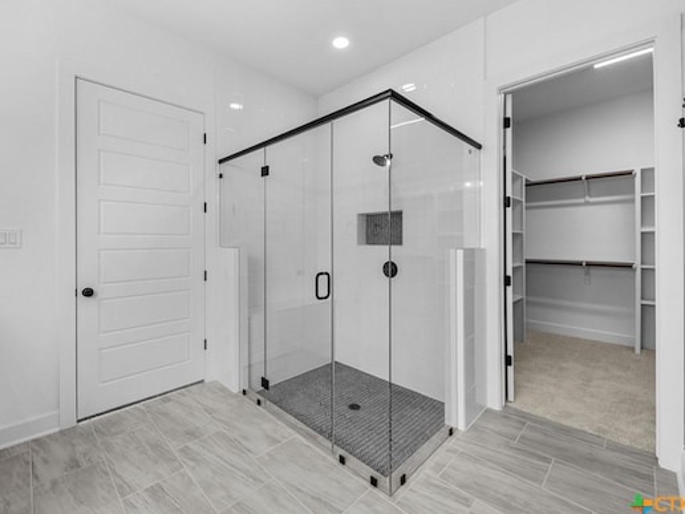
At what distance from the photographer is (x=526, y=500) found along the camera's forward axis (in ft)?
5.83

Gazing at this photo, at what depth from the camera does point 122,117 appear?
2443mm

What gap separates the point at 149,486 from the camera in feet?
5.71

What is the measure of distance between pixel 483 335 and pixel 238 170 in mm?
2409

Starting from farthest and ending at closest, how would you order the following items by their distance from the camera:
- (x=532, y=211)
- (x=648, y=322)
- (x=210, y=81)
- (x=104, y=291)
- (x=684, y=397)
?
(x=532, y=211) → (x=648, y=322) → (x=210, y=81) → (x=104, y=291) → (x=684, y=397)

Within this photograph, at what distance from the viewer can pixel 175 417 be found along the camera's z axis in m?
2.41

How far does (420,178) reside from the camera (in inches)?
88.8

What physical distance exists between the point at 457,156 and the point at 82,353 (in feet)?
9.97

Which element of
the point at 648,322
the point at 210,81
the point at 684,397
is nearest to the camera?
the point at 684,397

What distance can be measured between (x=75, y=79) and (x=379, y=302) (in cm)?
260

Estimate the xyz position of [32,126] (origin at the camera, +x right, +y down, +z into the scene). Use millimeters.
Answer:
(-2016, -846, 2052)

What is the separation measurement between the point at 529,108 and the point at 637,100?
1.09 meters

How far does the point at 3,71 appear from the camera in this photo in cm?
195

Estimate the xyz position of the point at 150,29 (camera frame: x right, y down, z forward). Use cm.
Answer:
(-154, -182, 259)

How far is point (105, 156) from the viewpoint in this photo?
7.76ft

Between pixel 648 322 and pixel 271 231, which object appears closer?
pixel 271 231

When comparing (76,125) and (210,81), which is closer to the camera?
(76,125)

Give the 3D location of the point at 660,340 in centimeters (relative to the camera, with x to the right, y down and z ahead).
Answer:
(181, 48, 211)

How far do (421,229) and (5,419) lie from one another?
2.88 metres

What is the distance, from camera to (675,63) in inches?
79.2

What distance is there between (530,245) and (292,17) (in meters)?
4.32

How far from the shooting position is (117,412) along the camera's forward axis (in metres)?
2.44

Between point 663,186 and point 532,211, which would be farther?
point 532,211
